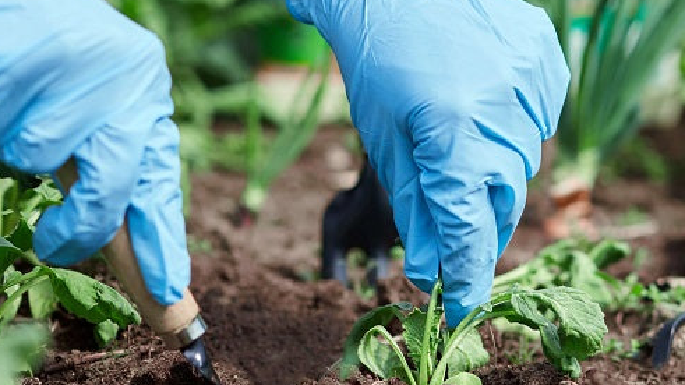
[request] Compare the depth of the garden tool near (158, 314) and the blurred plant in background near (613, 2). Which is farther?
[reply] The blurred plant in background.
